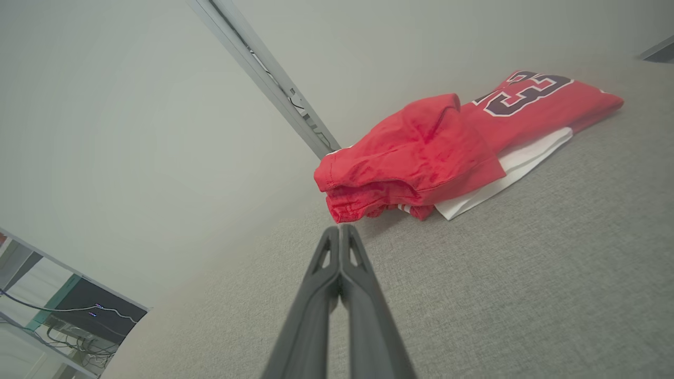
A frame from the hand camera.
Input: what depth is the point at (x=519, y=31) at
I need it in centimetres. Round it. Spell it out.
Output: Fifty-seven centimetres
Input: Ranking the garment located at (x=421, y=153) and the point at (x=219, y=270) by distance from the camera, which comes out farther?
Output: The point at (x=219, y=270)
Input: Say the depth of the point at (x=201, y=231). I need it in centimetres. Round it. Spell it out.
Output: Eighty-five centimetres
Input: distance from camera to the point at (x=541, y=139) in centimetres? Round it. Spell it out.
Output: Twenty-three centimetres
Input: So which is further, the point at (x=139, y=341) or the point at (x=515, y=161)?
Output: The point at (x=139, y=341)
